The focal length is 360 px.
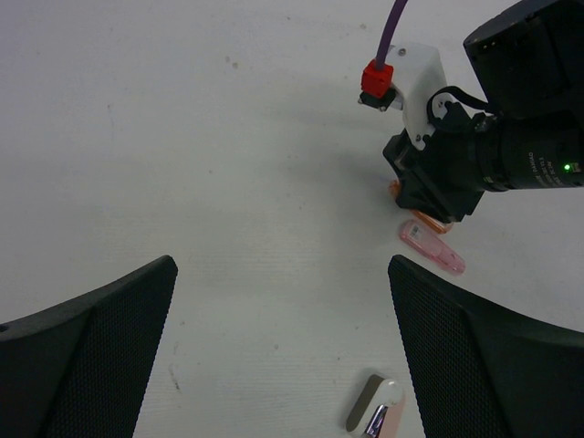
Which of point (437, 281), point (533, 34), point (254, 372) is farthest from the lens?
point (254, 372)

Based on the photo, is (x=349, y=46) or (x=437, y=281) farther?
(x=349, y=46)

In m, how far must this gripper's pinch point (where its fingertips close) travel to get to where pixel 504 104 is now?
0.183

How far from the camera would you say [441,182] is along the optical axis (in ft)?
0.974

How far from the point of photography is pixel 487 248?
0.423 meters

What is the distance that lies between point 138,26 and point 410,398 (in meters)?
0.495

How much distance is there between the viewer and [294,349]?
1.151 ft

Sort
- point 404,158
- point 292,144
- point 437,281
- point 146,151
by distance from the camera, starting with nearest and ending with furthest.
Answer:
1. point 437,281
2. point 404,158
3. point 146,151
4. point 292,144

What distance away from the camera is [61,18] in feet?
1.227

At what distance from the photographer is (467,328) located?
0.083m

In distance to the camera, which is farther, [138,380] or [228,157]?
[228,157]

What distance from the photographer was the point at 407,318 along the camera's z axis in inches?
4.99

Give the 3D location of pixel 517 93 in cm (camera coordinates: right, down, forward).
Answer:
(13.2, -7.7, 21.0)

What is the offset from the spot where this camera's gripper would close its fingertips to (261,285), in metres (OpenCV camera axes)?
(-0.028, 0.039, 0.209)

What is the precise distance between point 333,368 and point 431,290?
0.279m

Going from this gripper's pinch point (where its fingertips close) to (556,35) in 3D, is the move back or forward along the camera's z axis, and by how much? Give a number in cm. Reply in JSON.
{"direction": "forward", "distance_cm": 3.5}

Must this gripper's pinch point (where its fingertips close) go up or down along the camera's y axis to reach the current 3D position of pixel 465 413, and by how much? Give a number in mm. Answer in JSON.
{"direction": "down", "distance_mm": 22}

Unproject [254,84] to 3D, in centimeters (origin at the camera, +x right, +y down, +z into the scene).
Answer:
(-5.0, -15.7, 40.5)

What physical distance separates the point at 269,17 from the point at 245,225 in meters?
0.260

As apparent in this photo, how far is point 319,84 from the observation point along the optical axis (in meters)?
0.423

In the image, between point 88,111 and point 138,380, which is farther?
point 88,111

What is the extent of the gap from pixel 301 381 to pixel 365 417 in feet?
0.219

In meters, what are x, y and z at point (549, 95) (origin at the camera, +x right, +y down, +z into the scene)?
(0.144, -0.072, 0.201)

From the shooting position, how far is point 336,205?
393mm

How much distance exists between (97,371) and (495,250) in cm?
44.1

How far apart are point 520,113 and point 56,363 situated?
0.257 metres

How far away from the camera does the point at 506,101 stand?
0.715 feet
